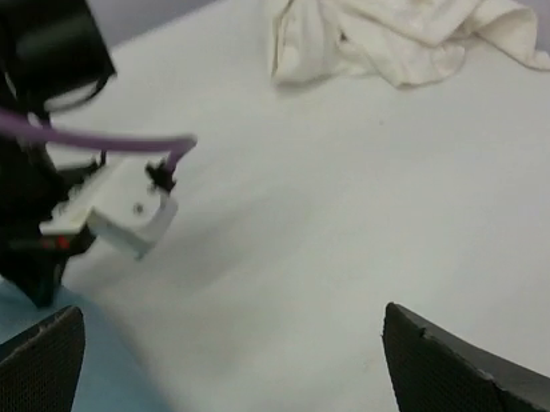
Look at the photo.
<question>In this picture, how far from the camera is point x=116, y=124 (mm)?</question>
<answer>Somewhere near 585mm.</answer>
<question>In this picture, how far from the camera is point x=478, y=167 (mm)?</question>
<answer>Somewhere near 524mm.</answer>
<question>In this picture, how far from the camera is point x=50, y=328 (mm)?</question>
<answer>Somewhere near 120mm.</answer>
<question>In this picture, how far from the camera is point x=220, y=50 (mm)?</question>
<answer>Somewhere near 667mm.</answer>
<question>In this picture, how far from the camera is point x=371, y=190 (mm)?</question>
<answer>Somewhere near 510mm.</answer>
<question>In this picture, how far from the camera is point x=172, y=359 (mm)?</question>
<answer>Somewhere near 403mm.</answer>
